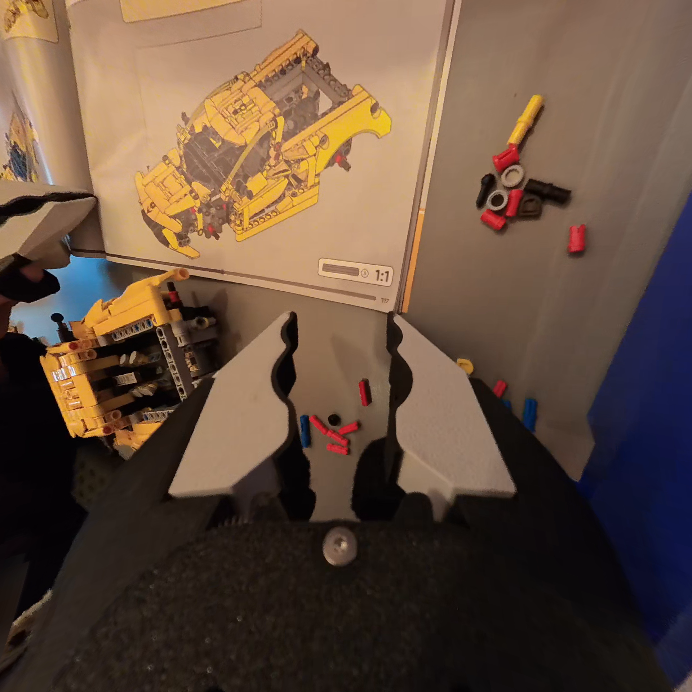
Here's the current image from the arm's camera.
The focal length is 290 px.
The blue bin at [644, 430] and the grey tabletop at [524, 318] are seven centimetres apart.
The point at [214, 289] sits twenty-two centimetres from the camera.
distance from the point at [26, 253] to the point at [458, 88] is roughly twenty-nine centimetres
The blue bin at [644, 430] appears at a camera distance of seven centimetres.
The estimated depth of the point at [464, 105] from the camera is twelve centimetres.
